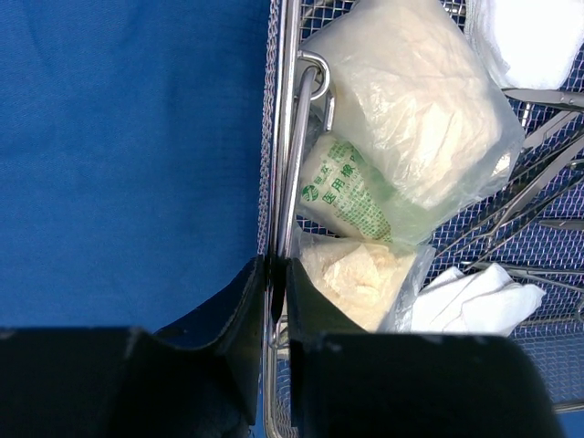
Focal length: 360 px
Question: How far apart sideways are the gripper tips and the blue cloth located at 130,98, and in what direction? Answer in centimeters.
Answer: 7.4 centimeters left

Question: Ignoring left-right and up-down, how far ahead of the fingers along the gripper's axis is the blue cloth located at 130,98? Answer in centimeters.
Answer: 7.5 centimeters

